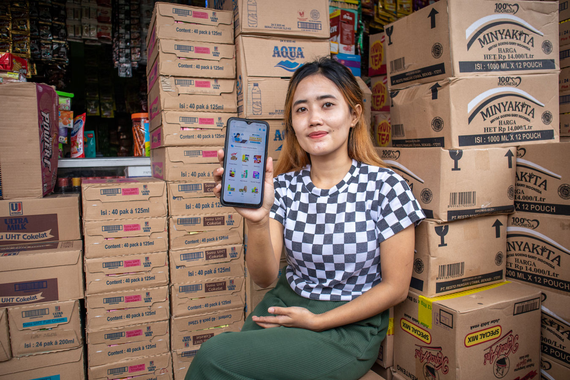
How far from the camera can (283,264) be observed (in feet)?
5.49

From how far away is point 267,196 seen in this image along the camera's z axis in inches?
38.6

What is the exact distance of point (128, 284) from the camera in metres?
1.63

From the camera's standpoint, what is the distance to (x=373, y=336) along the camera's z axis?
3.48 ft

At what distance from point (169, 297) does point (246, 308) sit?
39cm

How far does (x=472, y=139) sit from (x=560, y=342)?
2.27 ft

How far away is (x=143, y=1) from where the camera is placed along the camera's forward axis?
8.21ft

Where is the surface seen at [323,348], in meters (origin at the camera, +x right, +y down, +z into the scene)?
(0.10, 0.42, 0.95)

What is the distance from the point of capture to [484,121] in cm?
118

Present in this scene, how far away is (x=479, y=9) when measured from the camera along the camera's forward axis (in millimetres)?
1159

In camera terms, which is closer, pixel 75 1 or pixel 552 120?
pixel 552 120

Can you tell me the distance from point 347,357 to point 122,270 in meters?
1.12

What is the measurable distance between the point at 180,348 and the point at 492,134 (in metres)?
1.64

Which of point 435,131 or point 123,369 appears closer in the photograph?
point 435,131

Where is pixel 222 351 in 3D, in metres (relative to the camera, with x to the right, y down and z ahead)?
(-0.16, 0.40, 0.88)

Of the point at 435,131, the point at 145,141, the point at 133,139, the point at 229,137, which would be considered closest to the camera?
the point at 229,137

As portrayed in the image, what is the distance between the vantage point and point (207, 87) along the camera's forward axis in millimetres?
1726

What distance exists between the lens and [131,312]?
1.64 meters

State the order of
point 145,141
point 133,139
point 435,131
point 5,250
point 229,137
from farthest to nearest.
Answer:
point 133,139
point 145,141
point 5,250
point 435,131
point 229,137

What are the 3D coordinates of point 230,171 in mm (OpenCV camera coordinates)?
(-147, -51, 962)

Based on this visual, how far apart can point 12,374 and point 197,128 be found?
131 cm

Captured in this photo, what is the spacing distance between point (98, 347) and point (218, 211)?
2.64 ft

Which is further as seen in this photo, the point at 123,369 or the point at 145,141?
the point at 145,141
